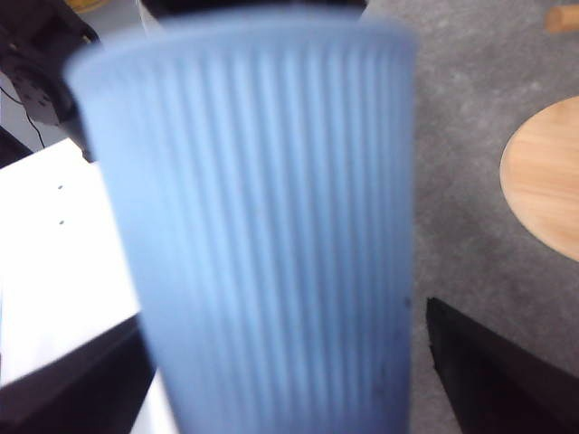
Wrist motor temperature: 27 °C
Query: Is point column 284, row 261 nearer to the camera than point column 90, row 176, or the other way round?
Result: Of point column 90, row 176 and point column 284, row 261, the shallower in depth is point column 284, row 261.
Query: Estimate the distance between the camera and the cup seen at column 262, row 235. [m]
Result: The picture puts the cup seen at column 262, row 235 at a depth of 0.068 metres.
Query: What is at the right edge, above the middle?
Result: It is a flat, round, light-brown piece that looks like wood.
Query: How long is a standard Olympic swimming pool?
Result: 50 metres
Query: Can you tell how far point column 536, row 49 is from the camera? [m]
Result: Seen from the camera, point column 536, row 49 lies at a depth of 0.366 metres.
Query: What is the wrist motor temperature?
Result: 27 °C
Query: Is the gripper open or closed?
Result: Open
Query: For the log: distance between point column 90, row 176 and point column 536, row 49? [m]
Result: Going straight from point column 90, row 176 to point column 536, row 49 covers 0.445 metres.
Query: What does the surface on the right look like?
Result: Dark grey and mottled
